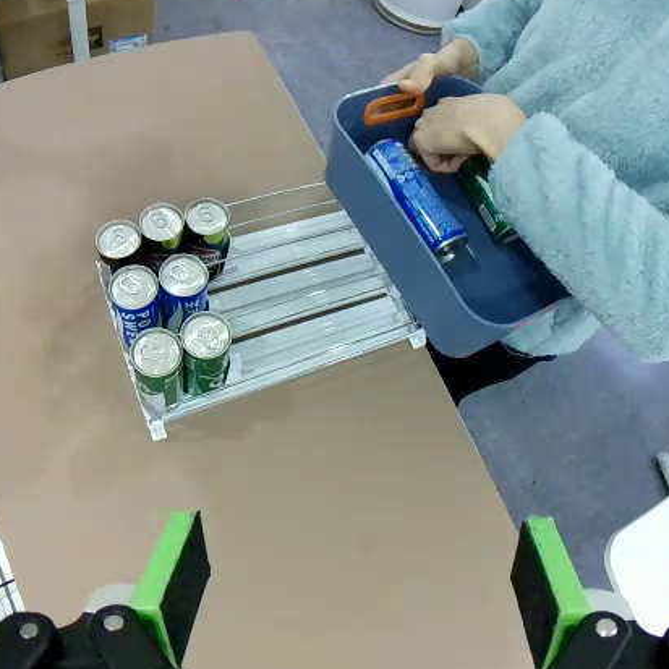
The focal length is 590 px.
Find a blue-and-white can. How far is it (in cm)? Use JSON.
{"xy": [183, 274], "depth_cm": 58.8}
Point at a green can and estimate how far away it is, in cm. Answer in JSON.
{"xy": [206, 334], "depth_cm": 57.2}
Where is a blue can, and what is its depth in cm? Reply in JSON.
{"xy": [133, 285], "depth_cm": 56.9}
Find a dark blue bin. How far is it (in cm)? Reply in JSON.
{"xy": [490, 271], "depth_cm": 67.2}
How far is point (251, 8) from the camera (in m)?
2.161
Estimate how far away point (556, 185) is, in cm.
49.7
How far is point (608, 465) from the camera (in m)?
1.849
